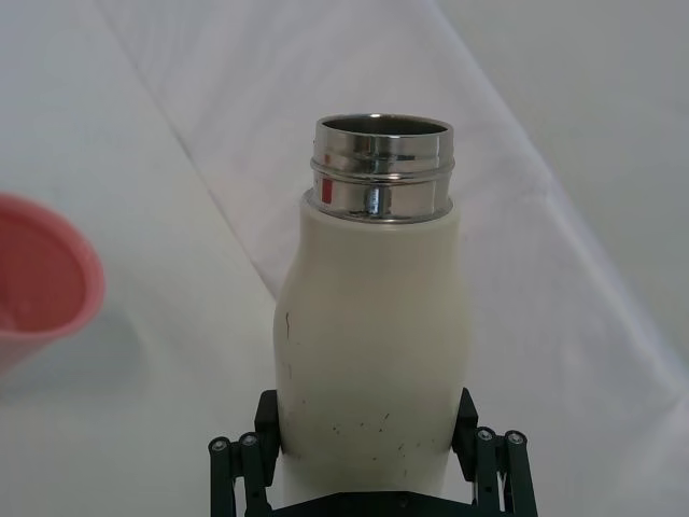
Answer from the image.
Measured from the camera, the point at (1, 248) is 18.6 centimetres away.
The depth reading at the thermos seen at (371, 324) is 11.6 centimetres.
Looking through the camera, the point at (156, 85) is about 47.7 centimetres away.
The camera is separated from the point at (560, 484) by 38.4 centimetres.
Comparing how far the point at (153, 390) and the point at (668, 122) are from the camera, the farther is the point at (668, 122).
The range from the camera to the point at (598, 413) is 36.5 centimetres.
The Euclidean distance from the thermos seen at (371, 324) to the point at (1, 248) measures 17.6 centimetres.
